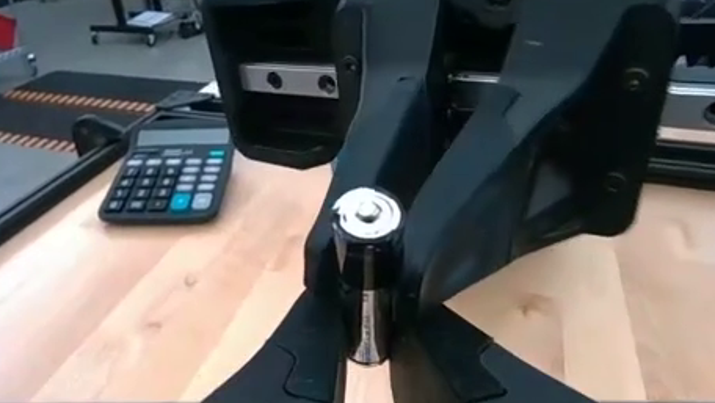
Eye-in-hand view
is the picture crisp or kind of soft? a bit soft and blurry
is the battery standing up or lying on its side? standing upright
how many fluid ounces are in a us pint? there are 16 us fluid ounces in a us pint.
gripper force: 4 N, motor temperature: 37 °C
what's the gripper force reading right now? 4 N
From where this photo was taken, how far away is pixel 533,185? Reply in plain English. I'd estimate 123 mm.
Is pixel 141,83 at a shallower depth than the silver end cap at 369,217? No
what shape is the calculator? roughly rectangular
